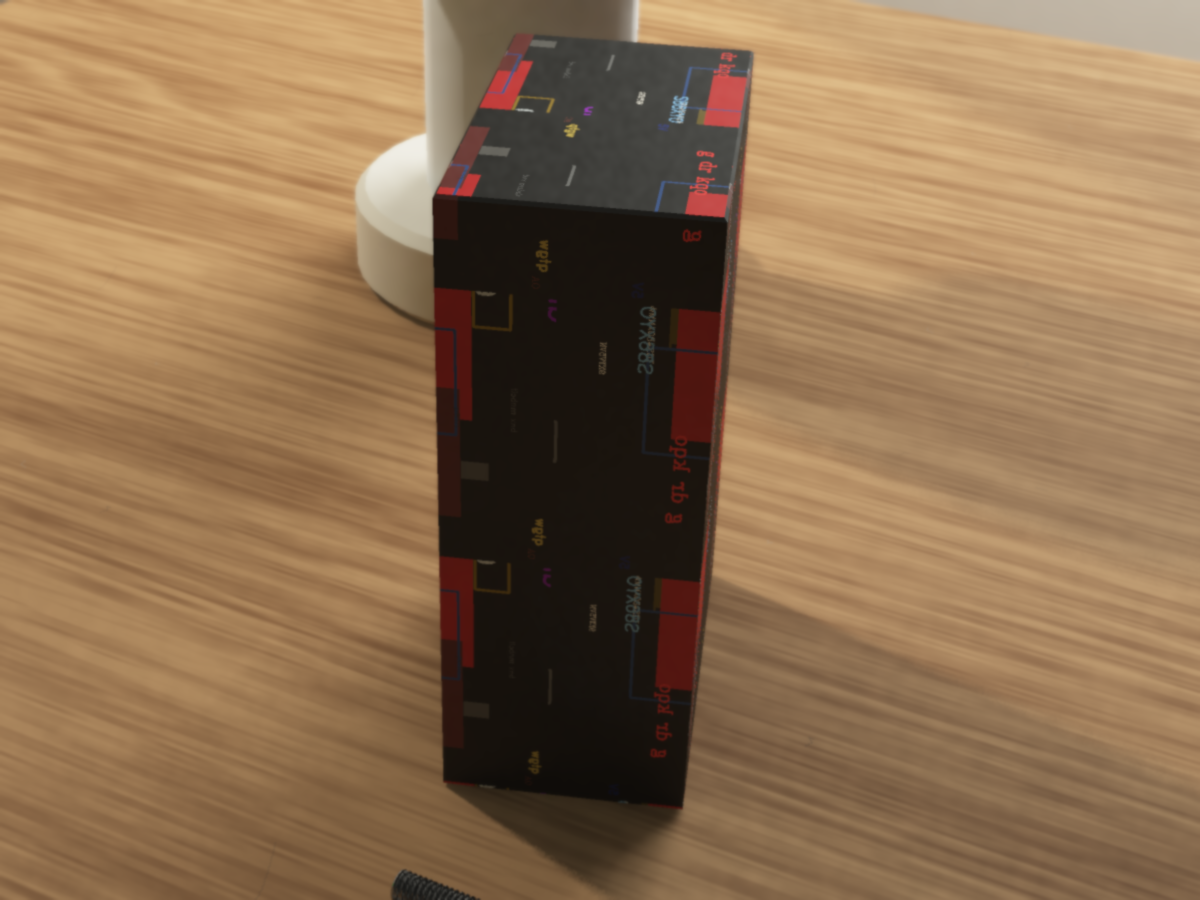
(1) In this image, is the spot at pixel column 643, row 538 over 30 inches away from the camera?
Solution: No
(2) What is the distance between the box near column 584, row 410 and the spot at pixel column 449, row 142, measured point to point?
Solution: Around 11.3 inches
(3) Tell me which of the spot at pixel column 851, row 75 and the spot at pixel column 439, row 394 is more distant from the lens.
Solution: The spot at pixel column 851, row 75
(4) Find the depth of the box near column 584, row 410.
Solution: Around 15.4 inches
(5) Which would the camera see as farther away: the spot at pixel column 712, row 652 or the spot at pixel column 664, row 86?
Solution: The spot at pixel column 712, row 652
(6) Depth of the spot at pixel column 694, row 755 from the viewer?
Solution: Around 18.4 inches
